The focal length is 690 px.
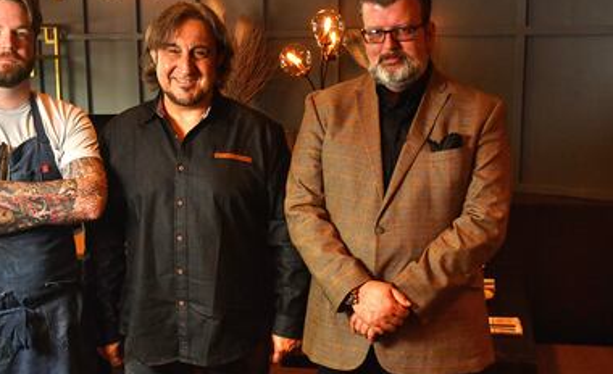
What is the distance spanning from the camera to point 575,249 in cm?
324

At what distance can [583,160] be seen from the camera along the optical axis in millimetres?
3484

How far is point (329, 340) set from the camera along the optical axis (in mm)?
1787

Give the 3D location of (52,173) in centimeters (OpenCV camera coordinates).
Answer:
(-66, -4, 178)

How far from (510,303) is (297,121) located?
6.81 ft

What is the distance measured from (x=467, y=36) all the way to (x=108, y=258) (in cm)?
252

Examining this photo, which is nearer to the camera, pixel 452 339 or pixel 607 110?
pixel 452 339

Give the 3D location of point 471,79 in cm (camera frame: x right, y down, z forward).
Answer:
(90, -58, 375)

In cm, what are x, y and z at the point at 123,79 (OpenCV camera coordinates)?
(-135, -79, 508)

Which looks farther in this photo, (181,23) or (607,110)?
(607,110)

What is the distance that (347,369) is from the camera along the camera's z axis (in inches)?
69.7

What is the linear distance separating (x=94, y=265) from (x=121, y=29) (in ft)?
11.5

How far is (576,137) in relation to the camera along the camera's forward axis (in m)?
3.49

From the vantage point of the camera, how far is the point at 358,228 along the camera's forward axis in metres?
1.75

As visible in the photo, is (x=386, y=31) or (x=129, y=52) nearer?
(x=386, y=31)

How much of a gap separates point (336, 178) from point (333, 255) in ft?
0.66

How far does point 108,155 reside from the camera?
72.7 inches

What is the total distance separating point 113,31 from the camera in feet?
16.5

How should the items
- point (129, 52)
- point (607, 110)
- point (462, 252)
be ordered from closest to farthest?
1. point (462, 252)
2. point (607, 110)
3. point (129, 52)

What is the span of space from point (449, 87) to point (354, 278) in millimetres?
540

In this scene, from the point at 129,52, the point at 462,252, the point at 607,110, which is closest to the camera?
the point at 462,252

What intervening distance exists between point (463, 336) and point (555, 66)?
2.20 meters

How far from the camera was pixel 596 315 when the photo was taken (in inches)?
126
